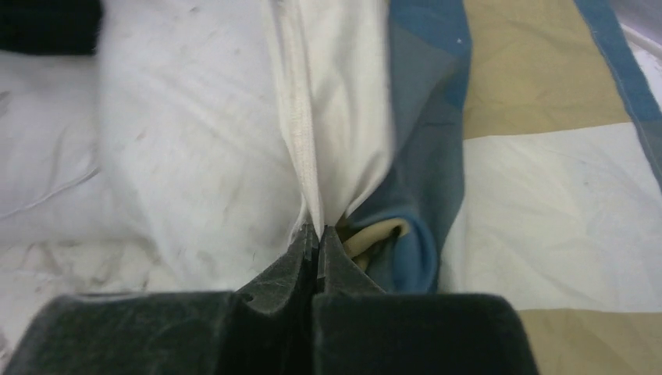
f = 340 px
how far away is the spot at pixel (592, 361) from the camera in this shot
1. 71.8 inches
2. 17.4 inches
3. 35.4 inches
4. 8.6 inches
4.
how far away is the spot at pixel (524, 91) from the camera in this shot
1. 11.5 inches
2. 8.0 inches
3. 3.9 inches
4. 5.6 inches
1.
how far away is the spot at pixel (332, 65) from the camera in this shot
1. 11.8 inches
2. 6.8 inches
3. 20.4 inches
2.
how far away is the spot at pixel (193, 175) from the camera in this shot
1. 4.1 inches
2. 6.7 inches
2.
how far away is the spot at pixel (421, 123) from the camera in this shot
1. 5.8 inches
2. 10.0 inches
2.
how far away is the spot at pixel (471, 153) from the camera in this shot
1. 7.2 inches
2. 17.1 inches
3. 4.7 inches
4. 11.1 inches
4.
